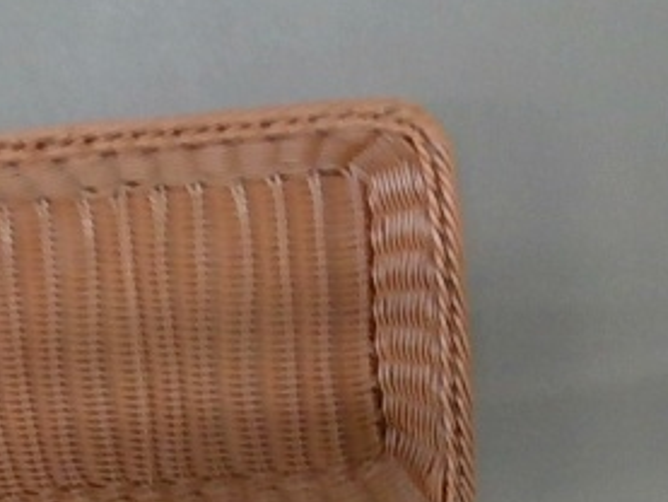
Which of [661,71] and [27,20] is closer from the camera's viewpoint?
[27,20]

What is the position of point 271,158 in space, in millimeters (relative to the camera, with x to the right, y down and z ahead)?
(-34, -49, 494)

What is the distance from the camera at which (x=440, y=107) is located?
0.534 metres

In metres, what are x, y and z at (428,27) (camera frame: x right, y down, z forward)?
(0.049, -0.122, 0.527)

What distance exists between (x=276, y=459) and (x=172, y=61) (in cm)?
23.3

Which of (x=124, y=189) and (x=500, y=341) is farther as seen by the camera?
(x=500, y=341)

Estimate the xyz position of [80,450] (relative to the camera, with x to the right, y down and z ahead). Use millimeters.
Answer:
(-146, 115, 522)

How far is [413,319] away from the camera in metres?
0.508

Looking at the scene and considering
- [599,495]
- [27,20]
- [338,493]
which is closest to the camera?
[27,20]

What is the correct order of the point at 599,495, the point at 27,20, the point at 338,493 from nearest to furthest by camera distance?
the point at 27,20 → the point at 338,493 → the point at 599,495

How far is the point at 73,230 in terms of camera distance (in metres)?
0.505

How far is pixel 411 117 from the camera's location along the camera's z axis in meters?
0.467

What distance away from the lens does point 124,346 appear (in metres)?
0.518

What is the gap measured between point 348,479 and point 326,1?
267 millimetres

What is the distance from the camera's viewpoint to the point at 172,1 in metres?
0.504

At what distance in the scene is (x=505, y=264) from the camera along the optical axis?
55.1 centimetres

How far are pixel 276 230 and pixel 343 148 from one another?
6.1 centimetres

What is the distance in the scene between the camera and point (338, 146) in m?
0.492

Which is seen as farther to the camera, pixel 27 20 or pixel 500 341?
pixel 500 341

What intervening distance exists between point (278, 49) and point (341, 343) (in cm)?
16.7

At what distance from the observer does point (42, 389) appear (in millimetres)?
514

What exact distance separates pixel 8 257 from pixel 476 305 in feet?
0.873

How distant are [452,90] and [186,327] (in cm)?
19.7
